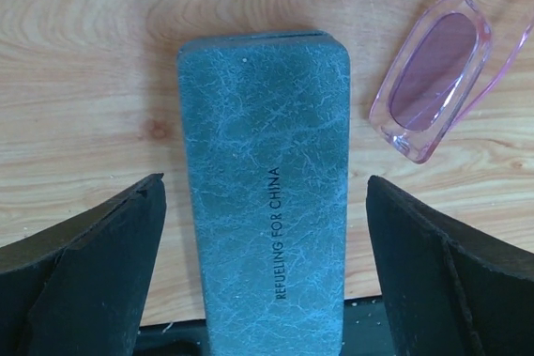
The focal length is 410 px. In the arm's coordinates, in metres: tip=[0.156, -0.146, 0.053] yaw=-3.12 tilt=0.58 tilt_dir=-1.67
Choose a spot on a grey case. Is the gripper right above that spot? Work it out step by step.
Grey case: pixel (267, 188)
Going straight down, the gripper lands at: (262, 167)
Error right in the image ~ 0.002 m
Error up in the image ~ -0.010 m
Image right, in the arm's axes = (cos(yaw), sin(yaw)) = (cos(-3.12), sin(-3.12)) = (-1.000, -0.022)
Image up, in the arm's axes = (-sin(yaw), cos(yaw)) = (0.022, -1.000)
Move = error right * image right + error up * image up = 0.002 * (-1.000, -0.022) + (-0.010) * (0.022, -1.000) = (-0.002, 0.010) m
New position = tip + move = (0.156, -0.146) + (-0.002, 0.010) = (0.154, -0.136) m
Distance to move = sqrt((-0.002)**2 + 0.010**2) = 0.010 m
Lined up (within 0.02 m)? 0.010 < 0.02, so yes
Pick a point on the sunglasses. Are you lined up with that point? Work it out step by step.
Sunglasses: pixel (438, 74)
Going straight down, the gripper lands at: (262, 167)
Error right in the image ~ 0.086 m
Error up in the image ~ 0.030 m
Image right, in the arm's axes = (cos(yaw), sin(yaw)) = (cos(-3.12), sin(-3.12)) = (-1.000, -0.022)
Image up, in the arm's axes = (-sin(yaw), cos(yaw)) = (0.022, -1.000)
Move = error right * image right + error up * image up = 0.086 * (-1.000, -0.022) + 0.030 * (0.022, -1.000) = (-0.085, -0.032) m
New position = tip + move = (0.156, -0.146) + (-0.085, -0.032) = (0.071, -0.178) m
Distance to move = sqrt((-0.085)**2 + (-0.032)**2) = 0.091 m
Lined up (within 0.02 m)? 0.091 >= 0.02, so no
